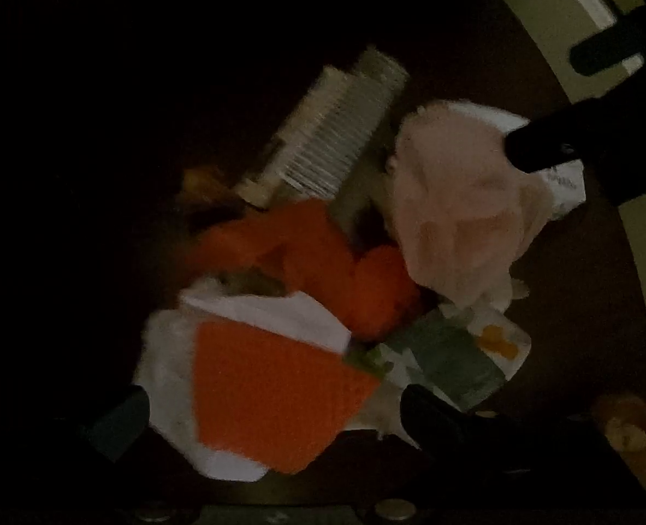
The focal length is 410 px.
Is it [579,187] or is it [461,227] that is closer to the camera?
[461,227]

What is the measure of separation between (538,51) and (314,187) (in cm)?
31.0

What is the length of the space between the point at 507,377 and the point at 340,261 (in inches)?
5.40

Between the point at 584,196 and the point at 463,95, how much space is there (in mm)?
136

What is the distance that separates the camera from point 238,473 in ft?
0.800

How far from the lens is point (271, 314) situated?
19.7 cm

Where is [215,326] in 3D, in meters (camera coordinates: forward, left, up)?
(0.200, 0.054, -0.032)

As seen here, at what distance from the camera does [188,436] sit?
0.760ft

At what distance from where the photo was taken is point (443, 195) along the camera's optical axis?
206 mm

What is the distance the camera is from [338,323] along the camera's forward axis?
0.199 meters

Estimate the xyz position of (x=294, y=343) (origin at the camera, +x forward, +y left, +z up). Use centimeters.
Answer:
(19.9, 1.4, -4.0)

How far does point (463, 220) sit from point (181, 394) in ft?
0.623

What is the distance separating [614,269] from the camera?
310 mm

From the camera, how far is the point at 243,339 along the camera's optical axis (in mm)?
199

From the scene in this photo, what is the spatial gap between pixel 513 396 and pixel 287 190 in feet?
0.759

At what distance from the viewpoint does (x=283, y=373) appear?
20.0cm

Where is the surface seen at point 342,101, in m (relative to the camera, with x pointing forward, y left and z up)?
(0.302, -0.017, 0.126)

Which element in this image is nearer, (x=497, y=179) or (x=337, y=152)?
(x=497, y=179)

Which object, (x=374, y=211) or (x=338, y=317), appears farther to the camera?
(x=374, y=211)

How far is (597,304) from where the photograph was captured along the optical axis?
0.991ft

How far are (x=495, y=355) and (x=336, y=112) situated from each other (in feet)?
0.683
